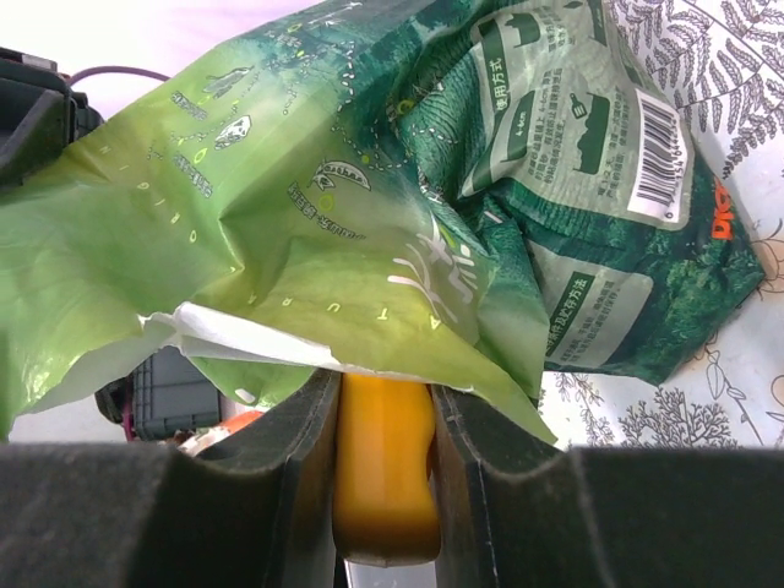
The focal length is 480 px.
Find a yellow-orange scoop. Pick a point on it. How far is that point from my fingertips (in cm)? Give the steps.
Where the fingertips would meet: pixel (387, 361), depth ≈ 14.9 cm
Yellow-orange scoop: pixel (384, 459), depth ≈ 9.5 cm
Ahead = object depth - fingertip depth = 9.5 - 14.9 = -5.4 cm
Right of the fingertips ≈ 0.0 cm
Down from the fingertips ≈ 1.3 cm
Distance = √(ahead² + right² + down²) = √((-5.4)² + 0.0² + 1.3²) = 5.6 cm
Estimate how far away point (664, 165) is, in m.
0.14
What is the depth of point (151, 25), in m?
0.57
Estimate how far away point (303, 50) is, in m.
0.15
